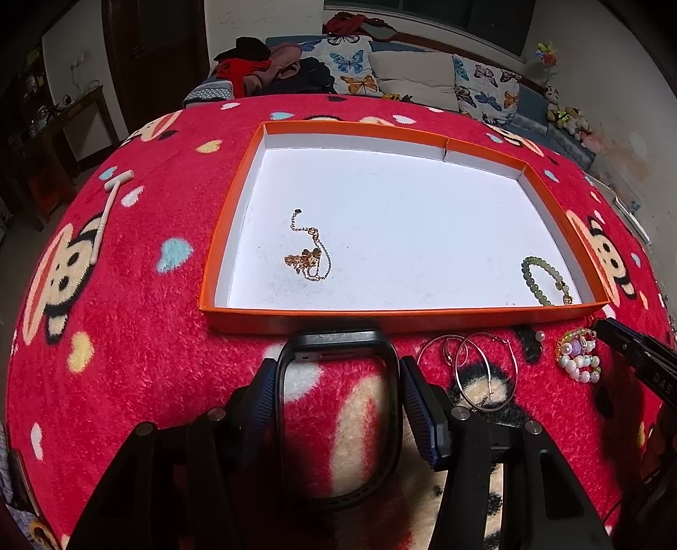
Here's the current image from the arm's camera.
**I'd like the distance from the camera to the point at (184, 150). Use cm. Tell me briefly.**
From the lens, the point at (184, 150) is about 24.6 cm away.

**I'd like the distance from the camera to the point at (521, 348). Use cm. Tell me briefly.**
The point at (521, 348) sits 14.0 cm from the camera.

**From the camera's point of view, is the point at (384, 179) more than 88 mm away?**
yes

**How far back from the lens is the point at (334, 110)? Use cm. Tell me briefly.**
In this image, the depth of the point at (334, 110) is roughly 31.1 cm.

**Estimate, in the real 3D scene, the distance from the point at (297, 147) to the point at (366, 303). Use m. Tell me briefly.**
From the point at (297, 147) to the point at (366, 303) it is 0.174 m.

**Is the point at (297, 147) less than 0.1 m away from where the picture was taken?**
no

